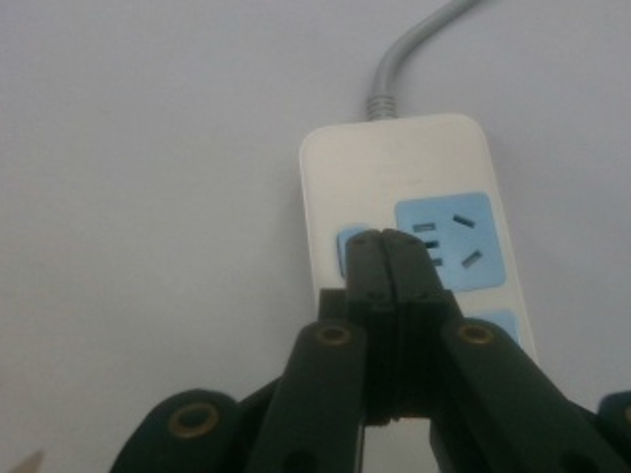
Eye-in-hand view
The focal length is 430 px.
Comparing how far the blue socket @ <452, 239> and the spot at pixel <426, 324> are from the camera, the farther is the blue socket @ <452, 239>.
